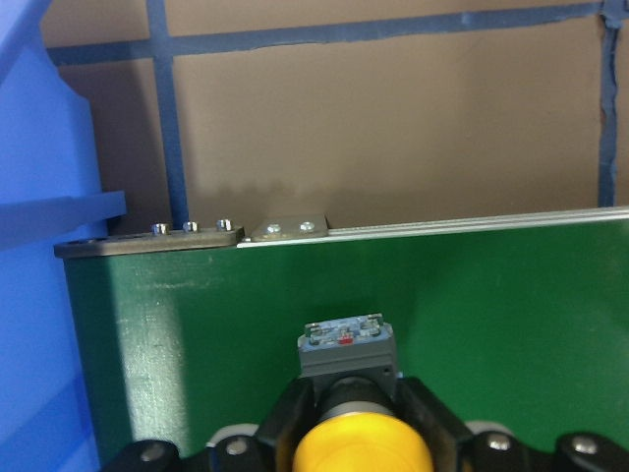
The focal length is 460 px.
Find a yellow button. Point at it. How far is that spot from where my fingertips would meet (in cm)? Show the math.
Where the fingertips would meet: pixel (352, 401), depth ≈ 16.0 cm
Yellow button: pixel (355, 442), depth ≈ 11.4 cm
Ahead = object depth - fingertip depth = 11.4 - 16.0 = -4.6 cm
Right of the fingertips ≈ -0.3 cm
Down from the fingertips ≈ -0.6 cm
Total distance = sqrt(ahead^2 + right^2 + down^2) = sqrt((-4.6)^2 + (-0.3)^2 + (-0.6)^2) = 4.6 cm
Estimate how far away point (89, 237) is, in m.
0.231
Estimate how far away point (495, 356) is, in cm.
20.3
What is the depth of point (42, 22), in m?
0.249
